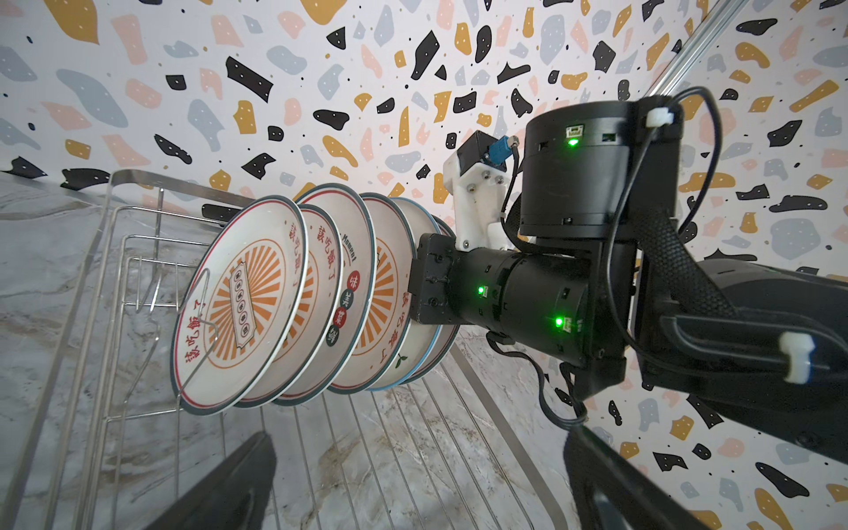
Of the dish rack seen at (81, 293) and the sunburst plate seen at (239, 303), the one the claw is nearest to is the sunburst plate.
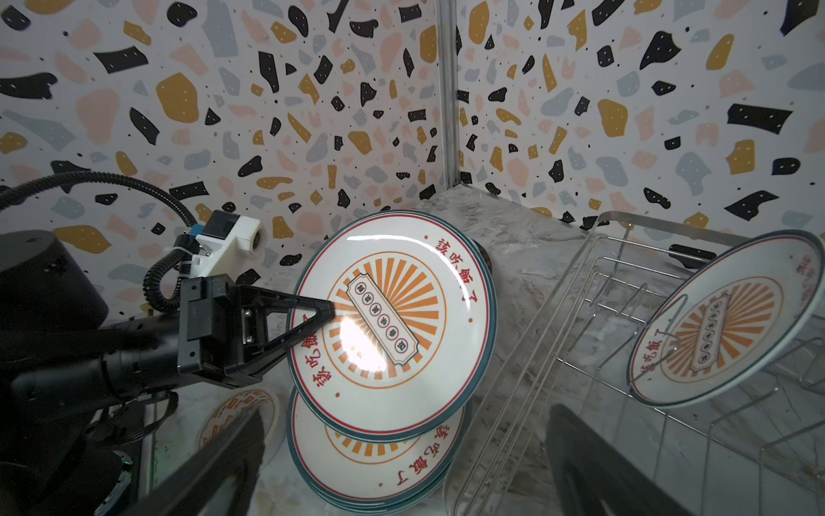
Of the held plate seen at (392, 322) and the racked plate seen at (722, 326), the one the claw is nearest to is the held plate.
